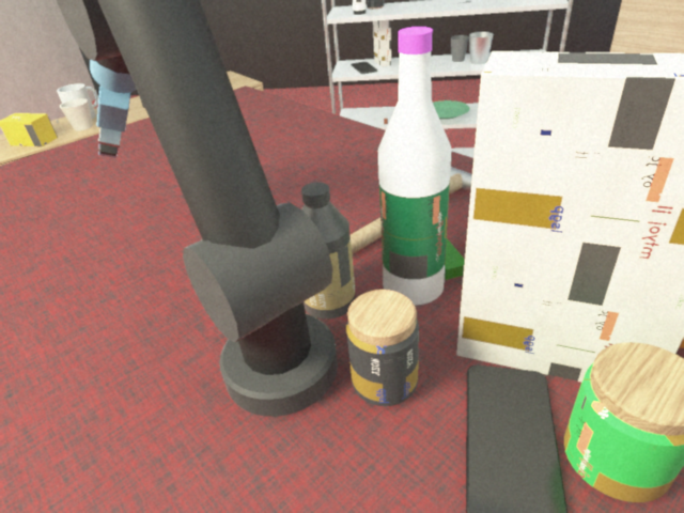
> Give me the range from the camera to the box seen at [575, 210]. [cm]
37.6 centimeters
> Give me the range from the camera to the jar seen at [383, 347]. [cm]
42.3 centimeters
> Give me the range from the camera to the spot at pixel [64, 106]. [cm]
151.8 centimeters
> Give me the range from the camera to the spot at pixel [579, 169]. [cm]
35.7 centimeters
